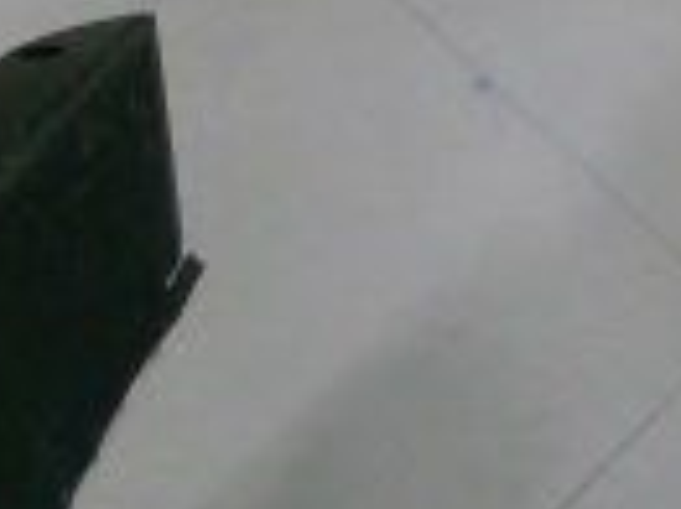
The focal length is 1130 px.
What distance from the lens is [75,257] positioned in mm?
89

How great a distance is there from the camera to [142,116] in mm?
99

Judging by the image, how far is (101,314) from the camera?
0.09 m

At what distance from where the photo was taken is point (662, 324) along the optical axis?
0.14 metres

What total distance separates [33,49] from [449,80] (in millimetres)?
75

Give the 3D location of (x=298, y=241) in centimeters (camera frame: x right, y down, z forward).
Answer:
(-0.5, -0.2, 15.0)

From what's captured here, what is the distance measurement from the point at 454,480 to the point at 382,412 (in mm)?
12

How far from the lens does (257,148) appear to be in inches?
6.17

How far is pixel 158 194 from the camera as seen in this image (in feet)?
0.34

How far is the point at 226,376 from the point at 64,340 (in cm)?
5.6

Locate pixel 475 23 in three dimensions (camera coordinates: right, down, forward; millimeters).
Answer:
(20, -34, 163)

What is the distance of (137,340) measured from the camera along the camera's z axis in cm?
10.2

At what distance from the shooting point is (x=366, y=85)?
6.30 inches

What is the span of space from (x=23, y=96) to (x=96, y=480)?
0.06m

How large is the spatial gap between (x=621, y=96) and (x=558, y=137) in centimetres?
1.2

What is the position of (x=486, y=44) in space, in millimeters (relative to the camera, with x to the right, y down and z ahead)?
(22, -31, 162)

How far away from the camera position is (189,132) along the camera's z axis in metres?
0.16

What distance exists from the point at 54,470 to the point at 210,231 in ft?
0.22
